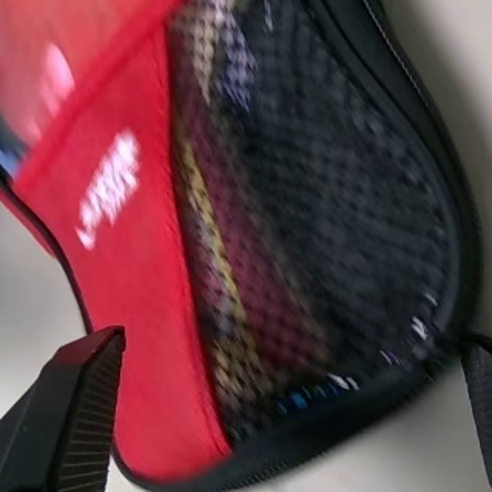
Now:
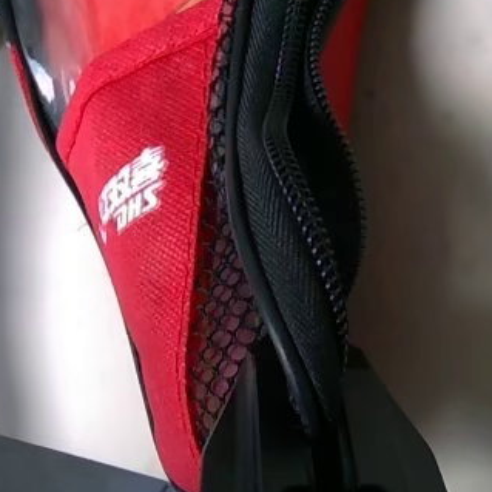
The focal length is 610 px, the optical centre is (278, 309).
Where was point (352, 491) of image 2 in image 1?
on the gripper
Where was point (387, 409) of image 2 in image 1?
on the gripper
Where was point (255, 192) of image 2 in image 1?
moved
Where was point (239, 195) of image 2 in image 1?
moved
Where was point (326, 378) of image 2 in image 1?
moved
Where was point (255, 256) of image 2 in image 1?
moved
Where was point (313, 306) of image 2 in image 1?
moved
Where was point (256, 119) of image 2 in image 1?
moved
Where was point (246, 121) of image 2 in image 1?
moved
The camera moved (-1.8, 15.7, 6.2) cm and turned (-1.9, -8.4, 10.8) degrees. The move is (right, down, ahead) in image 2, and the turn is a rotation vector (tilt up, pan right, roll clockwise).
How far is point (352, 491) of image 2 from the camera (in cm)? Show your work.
Same point in image 1: it moves with the camera, so can't triangulate
Depth ≈ 8.8 cm
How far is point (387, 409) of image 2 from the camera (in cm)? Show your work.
Same point in image 1: it moves with the camera, so can't triangulate
Depth ≈ 10.3 cm
